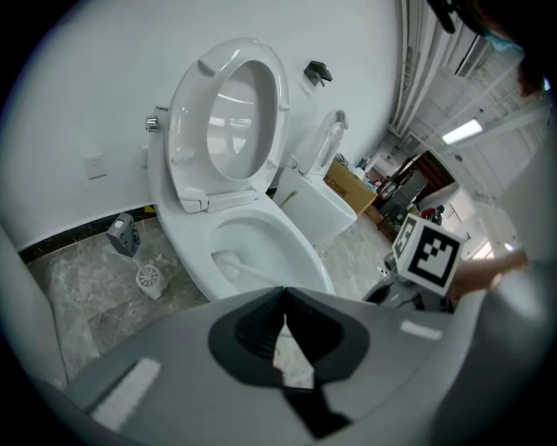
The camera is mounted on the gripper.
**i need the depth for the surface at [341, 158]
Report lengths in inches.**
It's roughly 54.6 in from the lens.

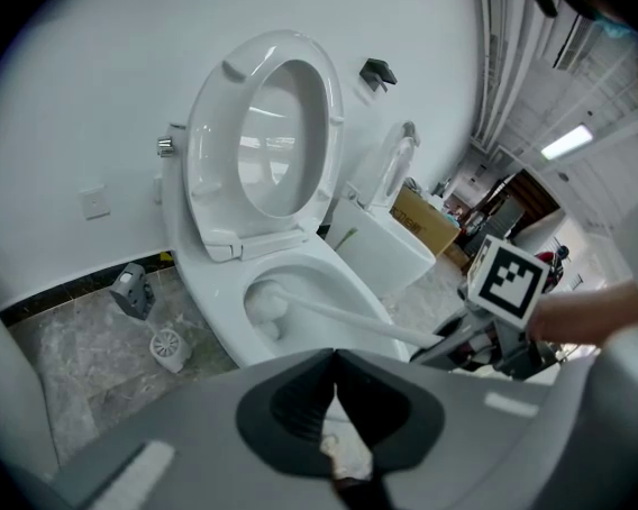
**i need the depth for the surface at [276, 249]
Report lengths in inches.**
It's roughly 16.0 in from the lens.

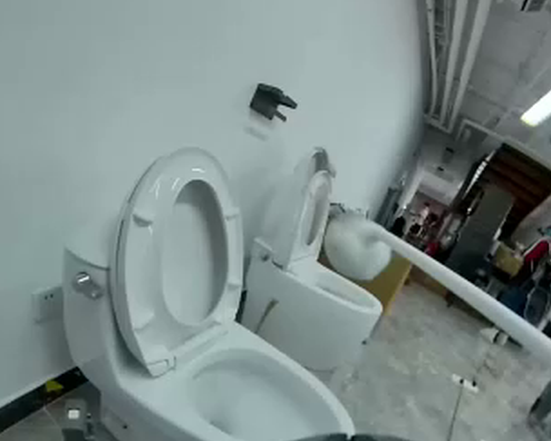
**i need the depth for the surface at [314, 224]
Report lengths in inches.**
It's roughly 59.7 in from the lens.

